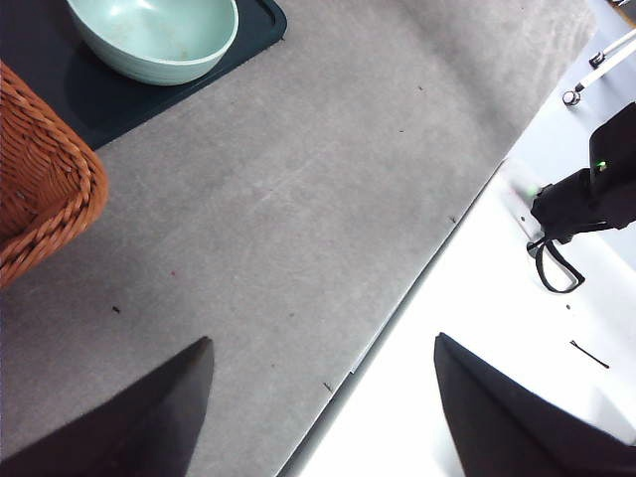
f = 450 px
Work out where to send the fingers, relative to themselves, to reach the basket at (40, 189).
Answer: Left: 17.6 cm, then up: 0.2 cm, then forward: 16.6 cm
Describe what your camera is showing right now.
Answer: My gripper's dark fingers are over a grey surface with a brown wicker basket and a pale green bowl on a dark tray, while a black device with a strap and some caster wheels are visible off to the right beyond its edge.
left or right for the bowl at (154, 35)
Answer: Left
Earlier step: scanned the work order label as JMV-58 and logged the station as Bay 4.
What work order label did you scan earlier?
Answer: JMV-58
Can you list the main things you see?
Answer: Wicker basket, pale green bowl, dark tray, grey surface, black device with a strap, caster wheels, gripper fingers
